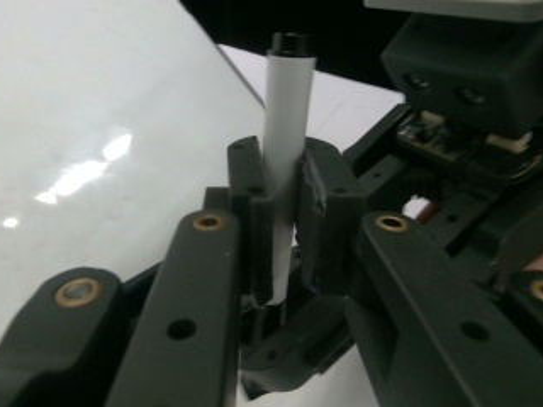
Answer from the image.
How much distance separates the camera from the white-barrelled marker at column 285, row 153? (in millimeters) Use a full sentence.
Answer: In camera coordinates, the white-barrelled marker at column 285, row 153 has a depth of 102 mm.
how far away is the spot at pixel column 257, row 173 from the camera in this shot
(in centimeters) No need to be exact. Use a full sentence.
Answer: Looking through the camera, the spot at pixel column 257, row 173 is about 9 cm away.
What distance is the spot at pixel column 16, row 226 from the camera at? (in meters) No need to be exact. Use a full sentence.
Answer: The distance from the camera to the spot at pixel column 16, row 226 is 0.18 m.
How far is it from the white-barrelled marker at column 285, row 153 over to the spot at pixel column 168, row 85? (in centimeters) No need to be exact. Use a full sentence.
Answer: The spot at pixel column 168, row 85 lies at a distance from the white-barrelled marker at column 285, row 153 of about 18 cm.
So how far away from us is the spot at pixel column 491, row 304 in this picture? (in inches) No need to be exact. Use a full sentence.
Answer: The distance from the camera to the spot at pixel column 491, row 304 is 2 in.
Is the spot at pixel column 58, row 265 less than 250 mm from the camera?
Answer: Yes.
